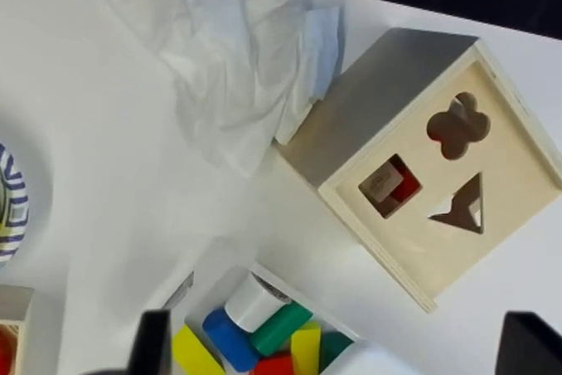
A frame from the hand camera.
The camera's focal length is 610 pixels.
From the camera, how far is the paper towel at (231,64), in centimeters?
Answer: I'd estimate 49.2 centimeters.
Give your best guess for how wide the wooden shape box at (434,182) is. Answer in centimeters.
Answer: Around 14.5 centimeters, I'd say.
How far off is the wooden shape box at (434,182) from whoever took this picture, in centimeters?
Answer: About 43.6 centimeters from the camera.
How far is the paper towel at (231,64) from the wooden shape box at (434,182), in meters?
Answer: I'd say 0.186 meters.
